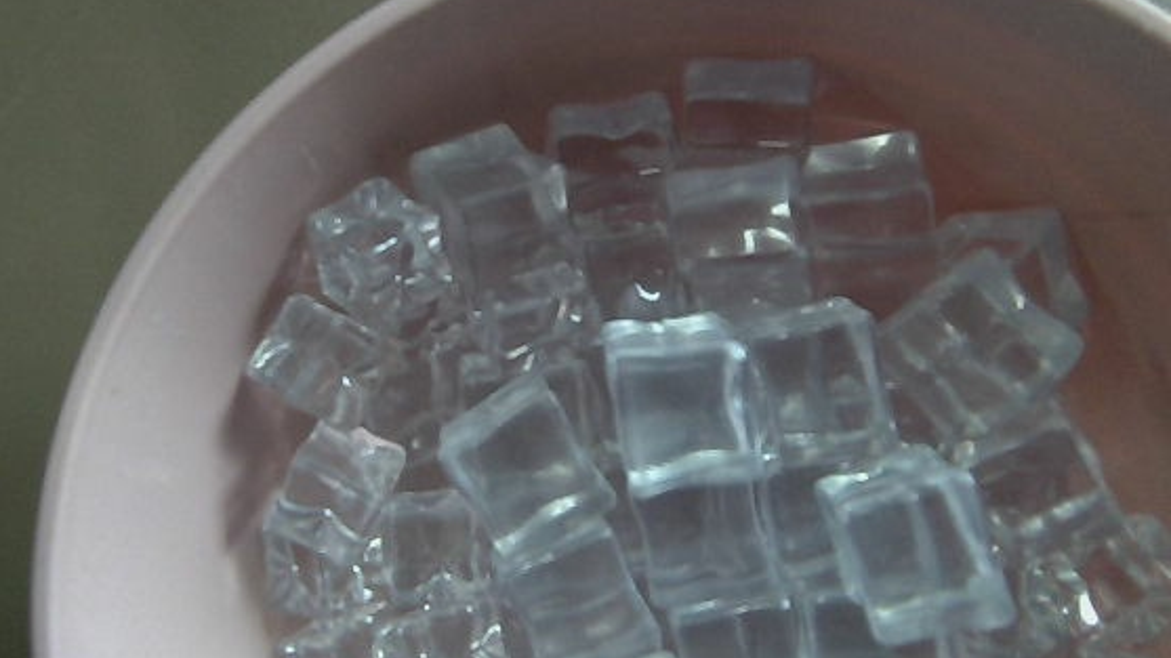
I'm curious how wide the small pale ice cube @ <514, 455> is. Use cm.
about 2.3 cm
The small pale ice cube @ <514, 455> is how far from the camera, in cm?
about 17.9 cm
